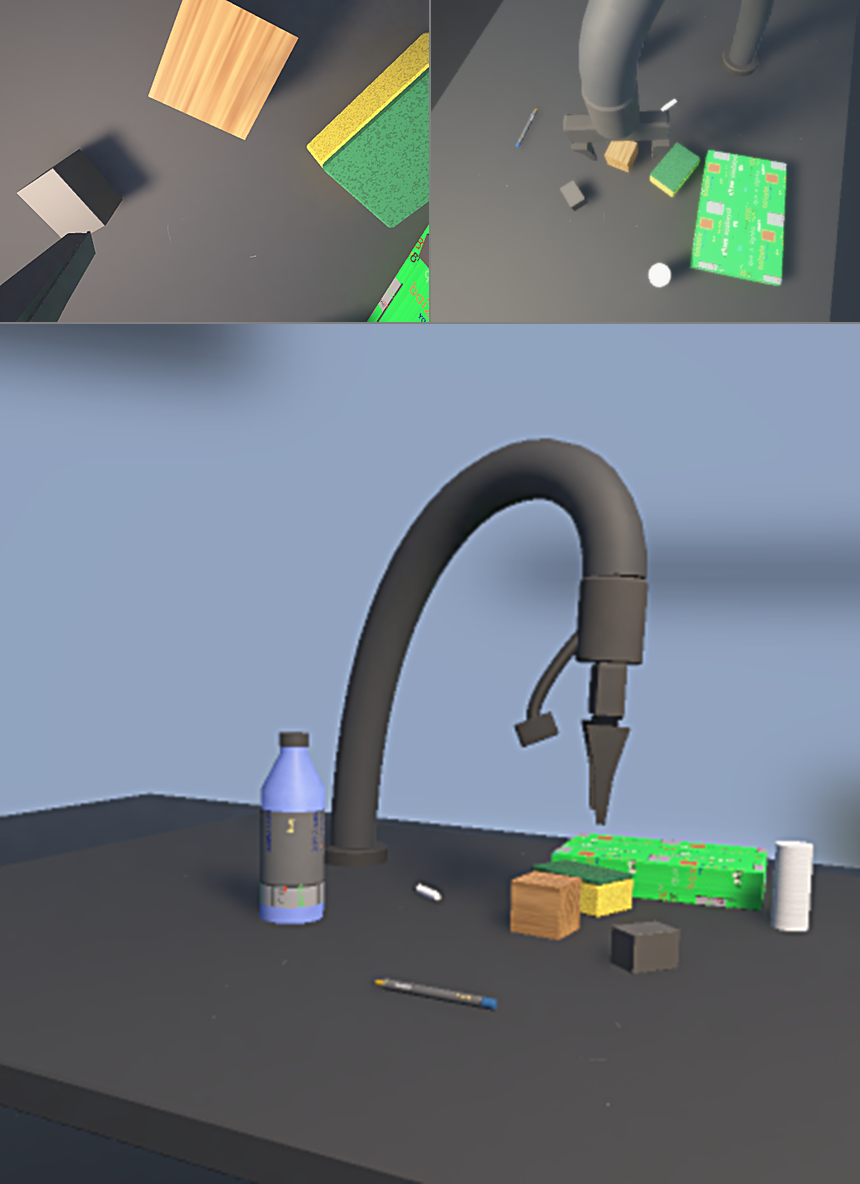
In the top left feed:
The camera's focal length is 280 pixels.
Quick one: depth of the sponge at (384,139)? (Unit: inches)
5.7 inches
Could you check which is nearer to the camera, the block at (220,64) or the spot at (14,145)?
The block at (220,64)
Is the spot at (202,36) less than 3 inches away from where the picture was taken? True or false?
False
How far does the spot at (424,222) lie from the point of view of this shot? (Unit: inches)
8.2 inches
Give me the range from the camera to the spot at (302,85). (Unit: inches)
6.8 inches
